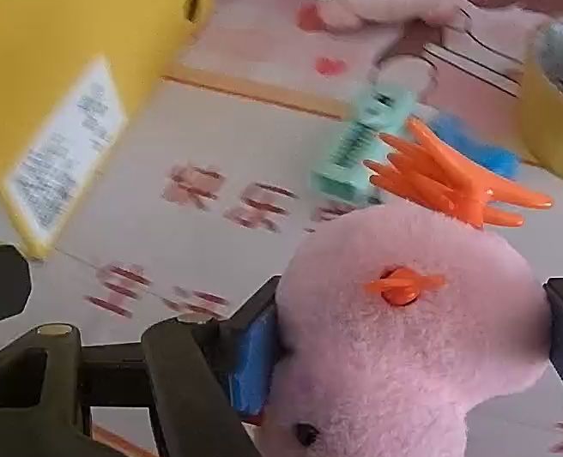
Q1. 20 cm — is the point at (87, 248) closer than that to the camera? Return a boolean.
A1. False

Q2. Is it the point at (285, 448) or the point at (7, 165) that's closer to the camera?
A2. The point at (285, 448)

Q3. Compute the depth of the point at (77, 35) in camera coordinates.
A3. ~28.0 cm

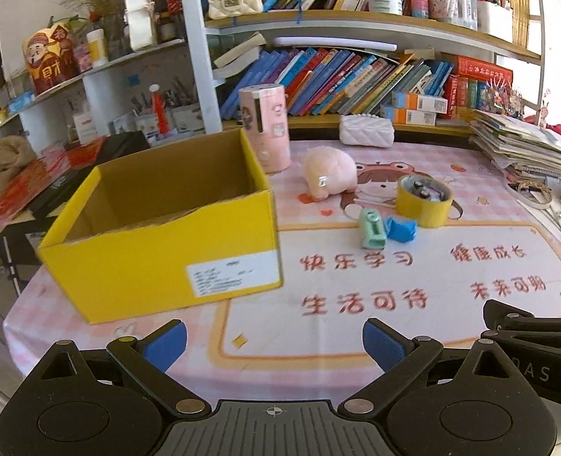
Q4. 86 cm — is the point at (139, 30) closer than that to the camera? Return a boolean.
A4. True

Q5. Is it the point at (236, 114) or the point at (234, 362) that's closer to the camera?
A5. The point at (234, 362)

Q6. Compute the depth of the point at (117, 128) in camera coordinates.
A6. ~82.5 cm

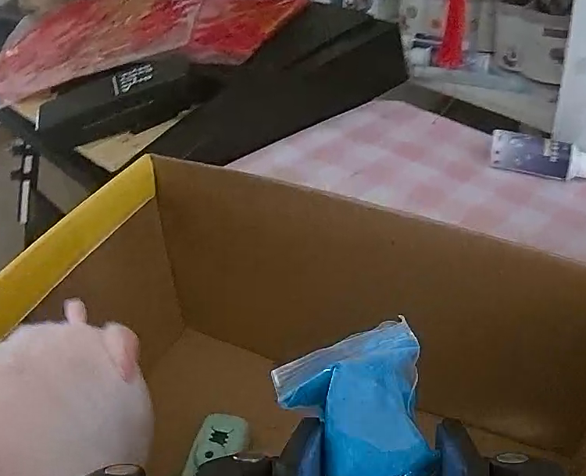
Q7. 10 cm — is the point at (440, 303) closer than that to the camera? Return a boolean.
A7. False

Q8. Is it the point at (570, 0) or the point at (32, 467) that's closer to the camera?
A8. The point at (32, 467)

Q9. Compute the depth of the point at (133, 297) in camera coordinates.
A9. ~29.5 cm

